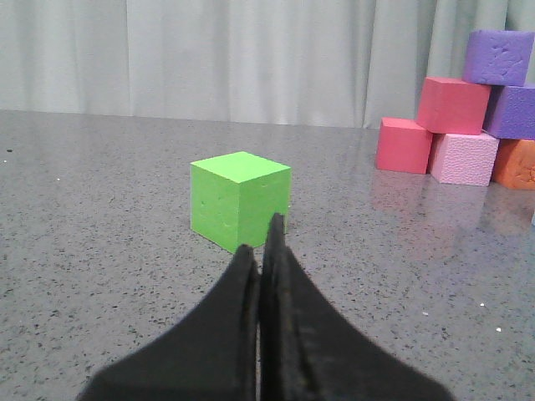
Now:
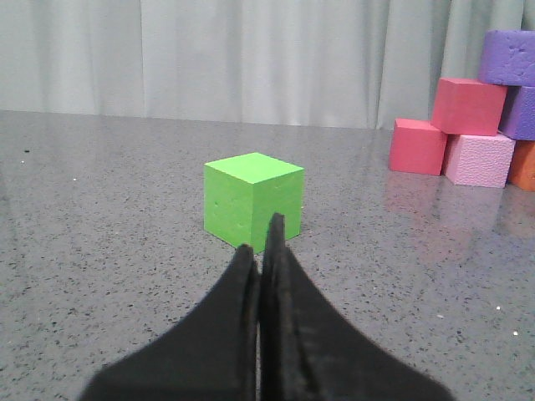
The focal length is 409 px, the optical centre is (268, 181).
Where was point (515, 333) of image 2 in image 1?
[498, 329]
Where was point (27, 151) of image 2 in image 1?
[9, 151]
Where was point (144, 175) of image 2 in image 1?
[129, 175]
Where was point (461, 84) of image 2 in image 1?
[446, 84]
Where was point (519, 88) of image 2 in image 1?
[503, 87]
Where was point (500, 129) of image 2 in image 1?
[484, 128]
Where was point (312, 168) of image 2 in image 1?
[299, 167]
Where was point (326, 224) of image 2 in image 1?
[313, 223]
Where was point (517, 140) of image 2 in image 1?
[501, 139]
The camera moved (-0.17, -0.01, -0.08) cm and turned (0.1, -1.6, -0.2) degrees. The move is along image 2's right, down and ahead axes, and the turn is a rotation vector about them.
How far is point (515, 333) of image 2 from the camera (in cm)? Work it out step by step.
Same point in image 1: (498, 329)
Lens distortion: small
Corrected for the turn = (498, 329) rotated by (-0.1, 1.6, 0.2) degrees = (513, 333)
Parallax in x = 513 - 515 = -2 px, too small to triangulate
Depth by eye ≈ 25.3 cm
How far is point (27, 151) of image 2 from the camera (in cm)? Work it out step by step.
Same point in image 1: (9, 151)
Lens distortion: small
Corrected for the turn = (9, 151) rotated by (-0.1, 1.6, 0.2) degrees = (25, 151)
Parallax in x = 25 - 27 = -2 px, too small to triangulate
Depth by eye ≈ 55.1 cm
